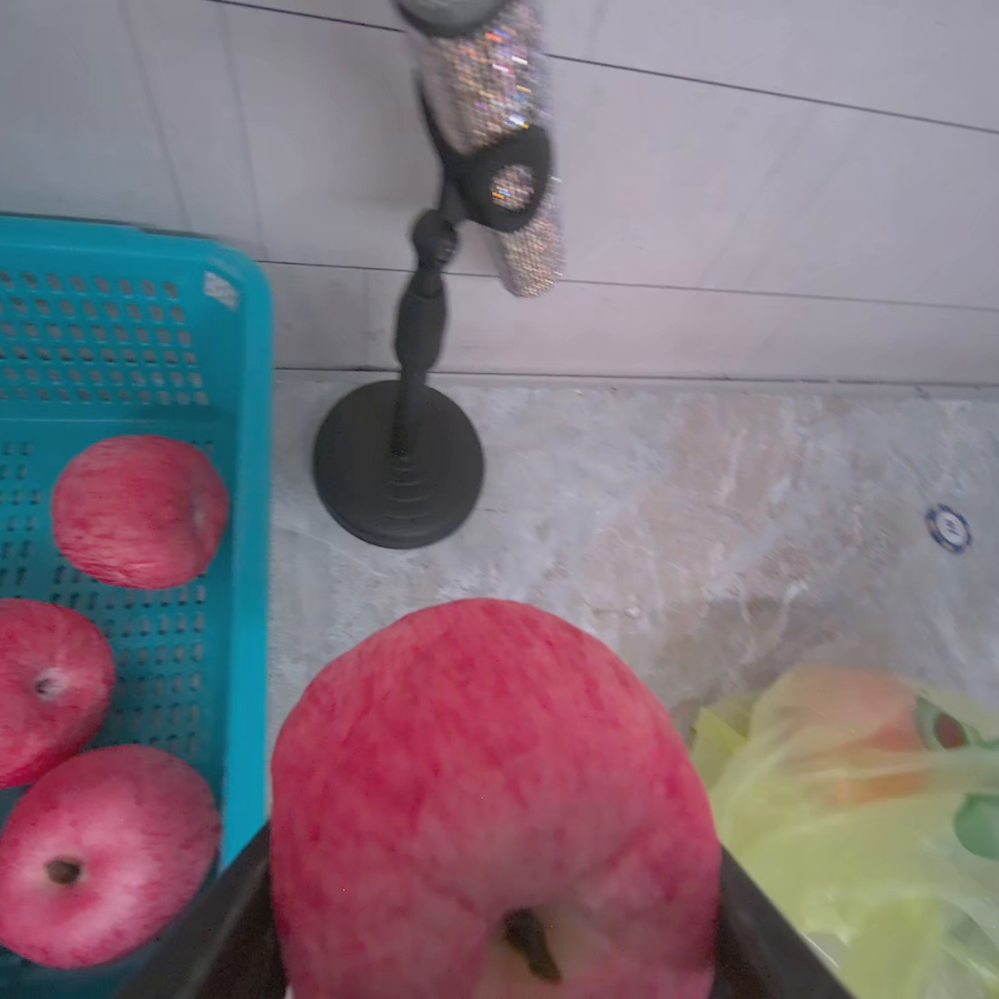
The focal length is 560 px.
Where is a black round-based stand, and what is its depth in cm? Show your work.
Pixel: (400, 501)
Endpoints: (314, 465), (483, 465)
Span in the image = 483 - 314 = 169 px
Physical span ~ 10.7 cm
Depth = focal length * physical span / span in the image = 560 * 10.7 / 169 = 35.5 cm
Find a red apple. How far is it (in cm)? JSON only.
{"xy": [111, 830], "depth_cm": 20.9}
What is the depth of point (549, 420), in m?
0.409
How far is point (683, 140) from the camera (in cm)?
29.9
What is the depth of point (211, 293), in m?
0.288
